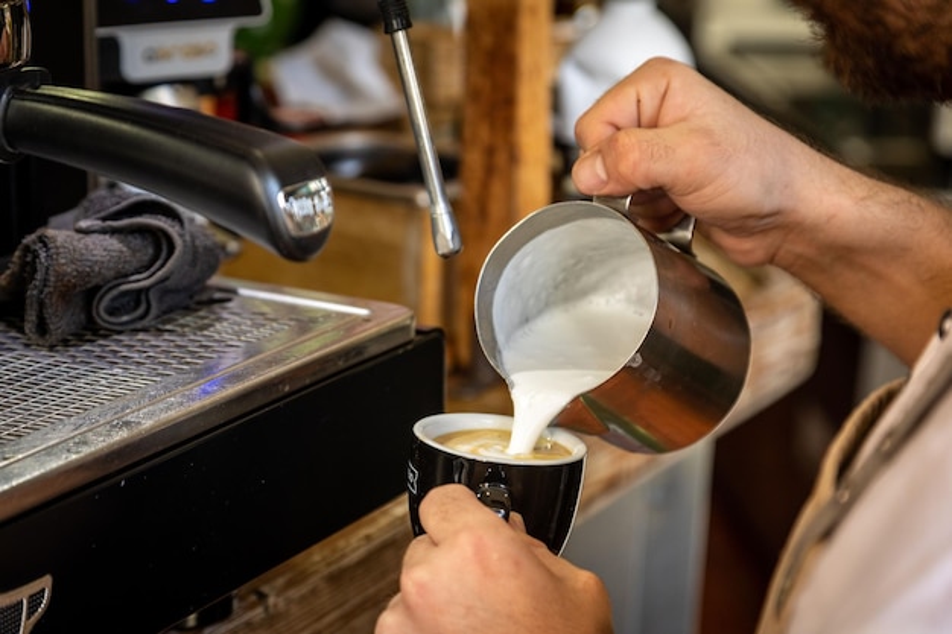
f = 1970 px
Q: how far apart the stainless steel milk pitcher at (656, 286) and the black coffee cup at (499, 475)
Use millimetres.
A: 153 mm.
